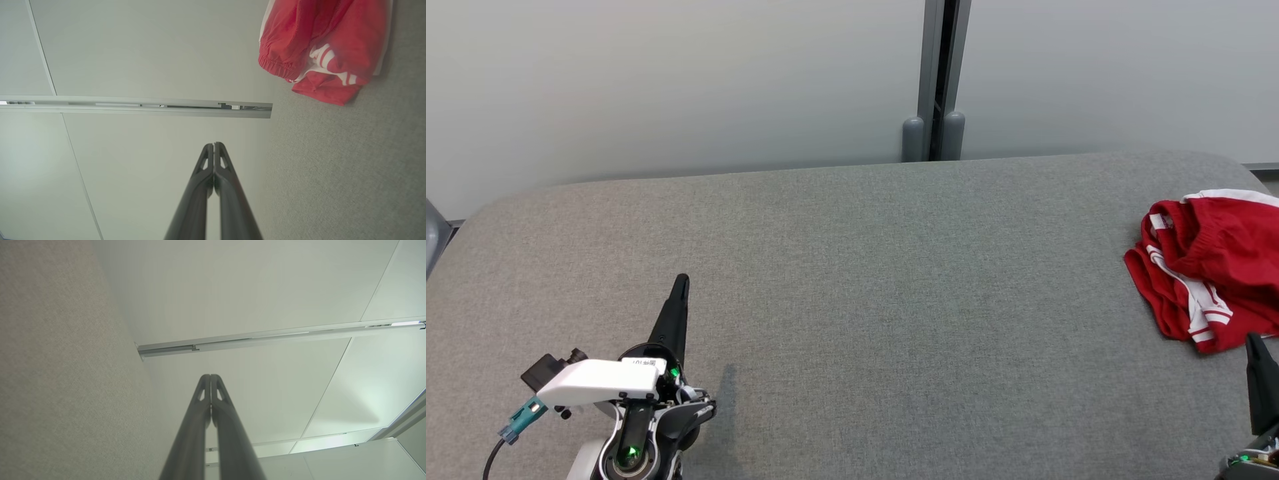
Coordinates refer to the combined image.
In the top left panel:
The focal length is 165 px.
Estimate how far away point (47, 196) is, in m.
0.834
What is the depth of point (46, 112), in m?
0.693
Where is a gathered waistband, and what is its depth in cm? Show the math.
Pixel: (276, 63)
Opposite edges: (259, 55), (299, 74)
Size in pixels = √((299 - 259)² + (74 - 55)²) = 44 px
Actual size ≈ 5.9 cm
Depth = focal length × actual size / size in pixels = 165 × 5.9 / 44 = 22.1 cm
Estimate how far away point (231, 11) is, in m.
0.595
